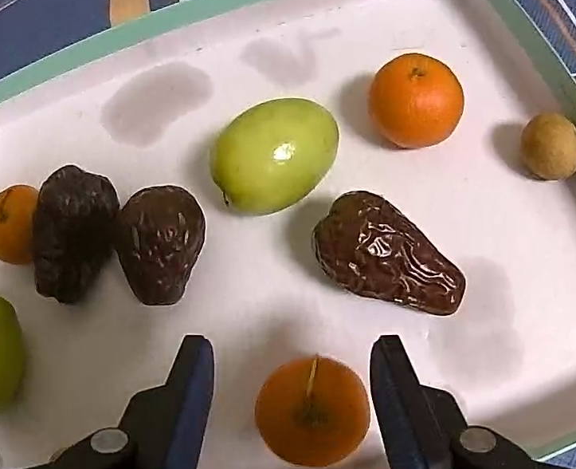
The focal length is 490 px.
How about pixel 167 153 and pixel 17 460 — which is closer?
pixel 17 460

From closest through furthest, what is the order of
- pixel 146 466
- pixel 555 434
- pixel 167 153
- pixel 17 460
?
pixel 146 466
pixel 555 434
pixel 17 460
pixel 167 153

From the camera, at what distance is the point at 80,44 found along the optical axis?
225 mm

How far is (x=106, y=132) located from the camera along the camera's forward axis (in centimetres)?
23.1

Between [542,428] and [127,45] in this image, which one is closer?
[542,428]

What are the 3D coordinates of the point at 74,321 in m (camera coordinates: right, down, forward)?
(-0.091, 0.037, 0.192)

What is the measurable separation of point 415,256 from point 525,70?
0.369 ft

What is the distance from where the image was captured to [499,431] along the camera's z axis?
0.15m

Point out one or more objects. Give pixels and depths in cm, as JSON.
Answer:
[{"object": "orange", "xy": [311, 410], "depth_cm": 13.4}]

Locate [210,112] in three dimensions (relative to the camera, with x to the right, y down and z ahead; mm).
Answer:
(-36, -57, 224)

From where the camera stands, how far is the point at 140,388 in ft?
0.58

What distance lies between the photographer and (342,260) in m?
0.16

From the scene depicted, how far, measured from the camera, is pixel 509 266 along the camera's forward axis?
0.556 feet

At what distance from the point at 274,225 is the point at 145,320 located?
64mm

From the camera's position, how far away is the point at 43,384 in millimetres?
183

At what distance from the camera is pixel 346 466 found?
0.15 meters

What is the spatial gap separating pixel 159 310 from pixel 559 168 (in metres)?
0.17

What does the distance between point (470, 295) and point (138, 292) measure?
0.12m
